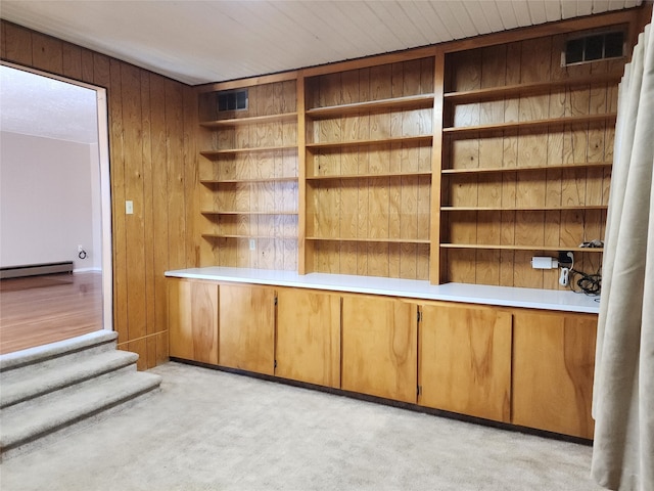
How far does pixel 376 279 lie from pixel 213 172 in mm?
1994

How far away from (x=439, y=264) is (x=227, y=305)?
5.63 ft

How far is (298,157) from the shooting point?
3.67 m

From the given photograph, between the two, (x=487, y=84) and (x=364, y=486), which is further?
(x=487, y=84)

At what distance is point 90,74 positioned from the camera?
3.27 metres

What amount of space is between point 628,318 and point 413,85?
9.24 ft

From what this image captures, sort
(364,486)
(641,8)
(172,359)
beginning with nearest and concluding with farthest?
(364,486)
(641,8)
(172,359)

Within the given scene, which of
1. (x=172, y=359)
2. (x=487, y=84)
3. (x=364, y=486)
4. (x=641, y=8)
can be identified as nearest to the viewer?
(x=364, y=486)

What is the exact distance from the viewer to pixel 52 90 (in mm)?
4559

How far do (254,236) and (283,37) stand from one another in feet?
5.73

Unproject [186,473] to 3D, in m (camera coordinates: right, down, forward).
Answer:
(-0.70, 1.14, 2.24)

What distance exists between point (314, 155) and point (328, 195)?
36 cm

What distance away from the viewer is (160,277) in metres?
3.91

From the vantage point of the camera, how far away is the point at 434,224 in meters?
3.17

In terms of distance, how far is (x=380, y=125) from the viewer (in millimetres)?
3574

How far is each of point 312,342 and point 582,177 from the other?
7.09 ft

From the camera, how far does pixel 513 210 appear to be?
3.06 meters

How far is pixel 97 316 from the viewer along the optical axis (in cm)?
427

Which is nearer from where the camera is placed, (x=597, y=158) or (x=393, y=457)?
(x=393, y=457)

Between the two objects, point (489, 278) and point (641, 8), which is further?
point (489, 278)

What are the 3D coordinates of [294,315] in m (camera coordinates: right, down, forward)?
(-0.24, 0.52, 3.35)

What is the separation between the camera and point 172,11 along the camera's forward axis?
260cm

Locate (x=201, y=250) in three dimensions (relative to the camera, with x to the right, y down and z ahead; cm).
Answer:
(-120, 4, 428)
